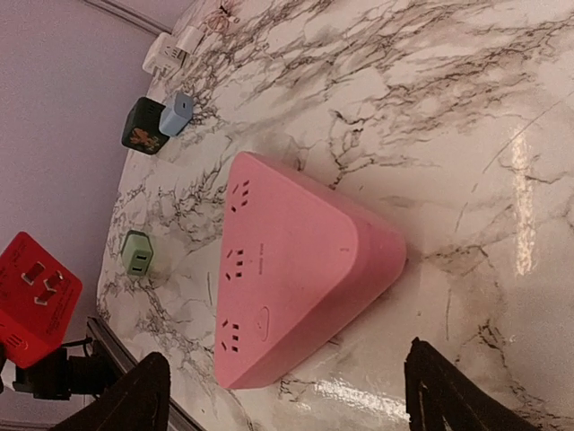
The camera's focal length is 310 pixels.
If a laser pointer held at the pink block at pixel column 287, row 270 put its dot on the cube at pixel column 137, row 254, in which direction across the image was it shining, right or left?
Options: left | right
left
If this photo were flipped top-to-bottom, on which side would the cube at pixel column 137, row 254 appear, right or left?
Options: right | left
left
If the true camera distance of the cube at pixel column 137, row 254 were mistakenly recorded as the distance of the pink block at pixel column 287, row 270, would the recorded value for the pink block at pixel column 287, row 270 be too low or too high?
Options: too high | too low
too high
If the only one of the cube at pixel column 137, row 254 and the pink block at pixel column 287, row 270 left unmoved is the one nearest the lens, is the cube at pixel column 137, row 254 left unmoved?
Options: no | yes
no
